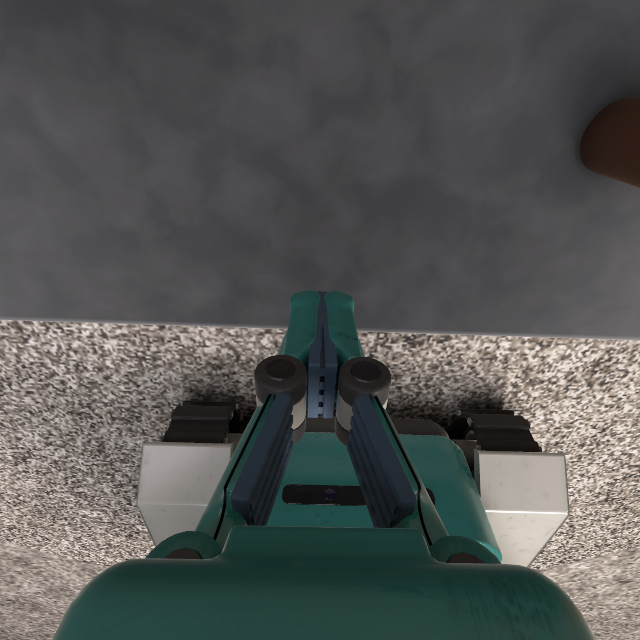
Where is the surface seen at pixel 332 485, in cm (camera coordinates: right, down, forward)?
(1.4, 18.1, 39.0)

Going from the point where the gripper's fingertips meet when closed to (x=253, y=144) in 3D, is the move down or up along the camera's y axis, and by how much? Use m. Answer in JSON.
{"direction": "up", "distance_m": 0.152}

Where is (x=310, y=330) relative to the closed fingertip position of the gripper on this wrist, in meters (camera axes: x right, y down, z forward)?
(-0.004, -0.003, -0.019)

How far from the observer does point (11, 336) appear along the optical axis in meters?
0.469

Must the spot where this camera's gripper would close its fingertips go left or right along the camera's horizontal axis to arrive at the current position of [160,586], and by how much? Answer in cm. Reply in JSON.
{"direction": "left", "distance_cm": 2.1}

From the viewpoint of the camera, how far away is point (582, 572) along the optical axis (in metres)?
0.848

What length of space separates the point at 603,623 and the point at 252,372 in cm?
133.0

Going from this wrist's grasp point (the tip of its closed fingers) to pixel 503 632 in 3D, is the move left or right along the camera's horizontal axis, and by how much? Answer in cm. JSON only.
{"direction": "right", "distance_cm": 2.2}

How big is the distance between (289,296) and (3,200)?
0.895 ft

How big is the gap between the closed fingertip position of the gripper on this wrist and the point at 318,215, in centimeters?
21.7

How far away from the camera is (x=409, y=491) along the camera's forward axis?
7.3cm

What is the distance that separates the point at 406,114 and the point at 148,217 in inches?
9.54

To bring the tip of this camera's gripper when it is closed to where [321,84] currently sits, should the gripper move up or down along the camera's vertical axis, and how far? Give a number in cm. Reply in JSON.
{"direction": "up", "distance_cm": 18.6}

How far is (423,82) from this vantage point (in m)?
0.271

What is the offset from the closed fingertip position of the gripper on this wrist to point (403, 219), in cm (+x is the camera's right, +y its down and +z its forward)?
(7.7, -9.9, 19.3)

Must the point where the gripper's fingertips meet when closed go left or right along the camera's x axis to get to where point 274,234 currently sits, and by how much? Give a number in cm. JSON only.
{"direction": "left", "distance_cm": 4.4}

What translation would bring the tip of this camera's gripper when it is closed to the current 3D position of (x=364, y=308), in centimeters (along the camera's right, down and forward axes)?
(4.7, -1.8, 24.7)

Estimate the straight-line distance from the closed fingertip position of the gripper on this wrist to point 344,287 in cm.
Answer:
23.8

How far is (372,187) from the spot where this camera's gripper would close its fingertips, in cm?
22.1

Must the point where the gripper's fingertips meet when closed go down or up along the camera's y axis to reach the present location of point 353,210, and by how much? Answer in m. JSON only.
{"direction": "up", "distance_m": 0.106}
